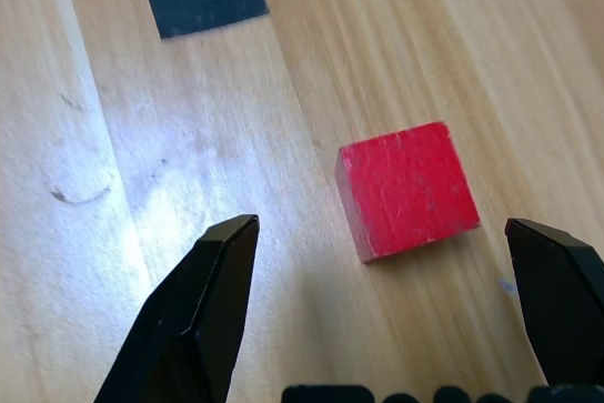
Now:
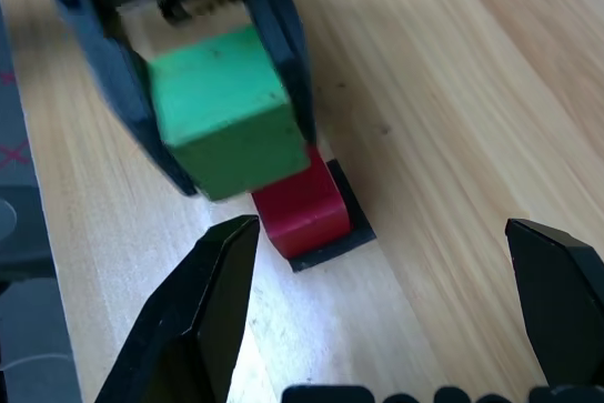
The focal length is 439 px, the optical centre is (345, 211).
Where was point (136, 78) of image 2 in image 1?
out of view
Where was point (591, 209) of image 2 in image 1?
[495, 32]
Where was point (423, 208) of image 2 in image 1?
[308, 6]
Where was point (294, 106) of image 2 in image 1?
out of view
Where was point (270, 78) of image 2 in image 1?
out of view
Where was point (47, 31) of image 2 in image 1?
out of view
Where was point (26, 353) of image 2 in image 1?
out of view
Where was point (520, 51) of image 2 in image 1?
out of view
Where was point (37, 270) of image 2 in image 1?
out of view
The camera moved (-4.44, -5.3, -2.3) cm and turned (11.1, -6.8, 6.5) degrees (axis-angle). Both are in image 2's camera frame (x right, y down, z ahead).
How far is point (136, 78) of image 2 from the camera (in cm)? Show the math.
In image 1: out of view, so can't triangulate
Estimated depth ~ 15.1 cm
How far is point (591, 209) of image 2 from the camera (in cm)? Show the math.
In image 1: (495, 32)
Lens distortion: small
With the camera's turn undone = (495, 32) rotated by (-11.1, 6.8, -6.5) degrees = (528, 101)
Shift in y = 101 - 209 = -108 px
Pixels from centre = 101 - 211 = -110 px
Depth = (focal length * move down - pixels from centre * move ahead) / shift = (439 * (-5.3) - (-110) * (-2.3)) / (-108) = (-2326.7 - 253) / (-108) = -2579.7 / (-108) = 23.9 cm
